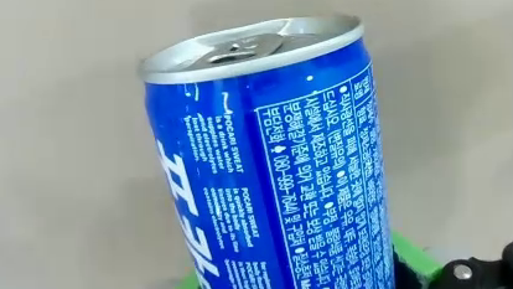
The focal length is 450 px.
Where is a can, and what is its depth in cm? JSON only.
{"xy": [264, 109], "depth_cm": 8.3}
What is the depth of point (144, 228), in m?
0.180
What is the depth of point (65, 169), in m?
0.169
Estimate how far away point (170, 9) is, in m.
0.153
